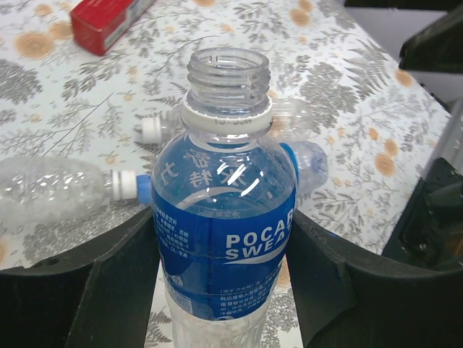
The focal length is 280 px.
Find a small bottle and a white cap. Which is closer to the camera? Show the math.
Small bottle: at (44, 190), depth ~ 25.8 cm
White cap: at (152, 132), depth ~ 32.2 cm
Depths: 25.8 < 32.2
Closer to the camera: small bottle
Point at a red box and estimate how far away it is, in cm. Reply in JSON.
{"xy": [100, 21], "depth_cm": 33.3}
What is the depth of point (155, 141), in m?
0.330
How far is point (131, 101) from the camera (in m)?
0.362
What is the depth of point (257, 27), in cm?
47.5
